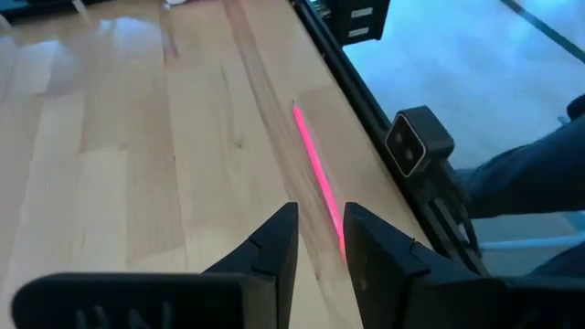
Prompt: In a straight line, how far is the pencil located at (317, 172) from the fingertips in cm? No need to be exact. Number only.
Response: 16

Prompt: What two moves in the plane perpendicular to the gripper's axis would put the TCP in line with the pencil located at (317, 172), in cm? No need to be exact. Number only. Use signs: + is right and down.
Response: [1, 4]

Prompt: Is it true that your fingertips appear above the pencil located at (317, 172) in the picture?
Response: no

